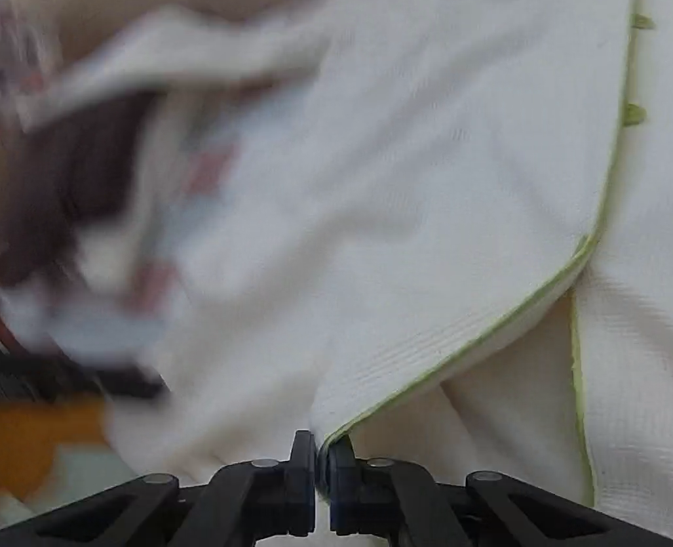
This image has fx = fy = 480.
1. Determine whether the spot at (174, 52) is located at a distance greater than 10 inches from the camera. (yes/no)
Yes.
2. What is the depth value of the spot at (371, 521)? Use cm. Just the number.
8.6
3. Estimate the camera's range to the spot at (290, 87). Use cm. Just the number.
40.4
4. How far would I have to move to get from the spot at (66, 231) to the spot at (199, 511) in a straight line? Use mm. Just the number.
415
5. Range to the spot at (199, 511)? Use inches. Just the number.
2.7
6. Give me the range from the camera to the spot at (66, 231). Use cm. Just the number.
40.6
